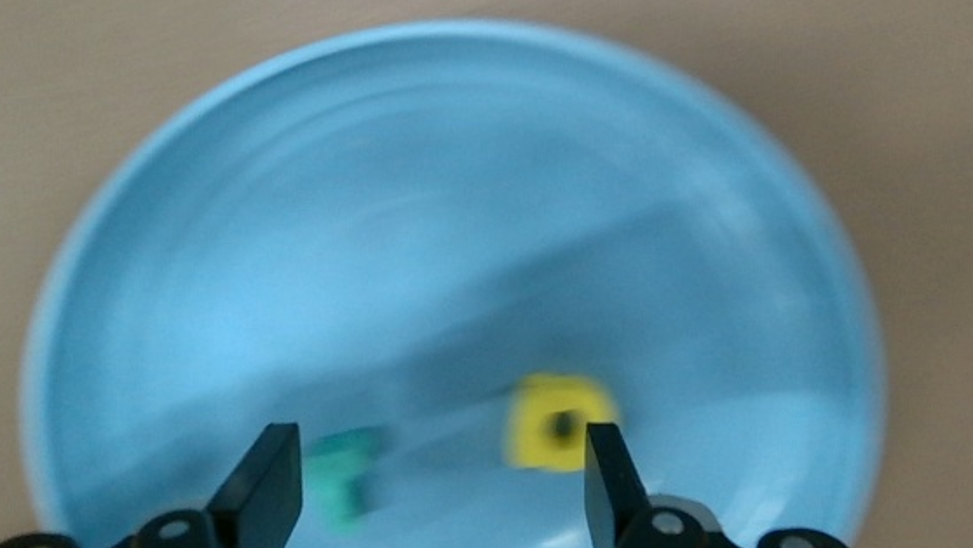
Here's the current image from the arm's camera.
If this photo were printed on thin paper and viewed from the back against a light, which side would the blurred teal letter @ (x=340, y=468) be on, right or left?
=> right
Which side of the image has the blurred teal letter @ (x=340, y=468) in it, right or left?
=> left
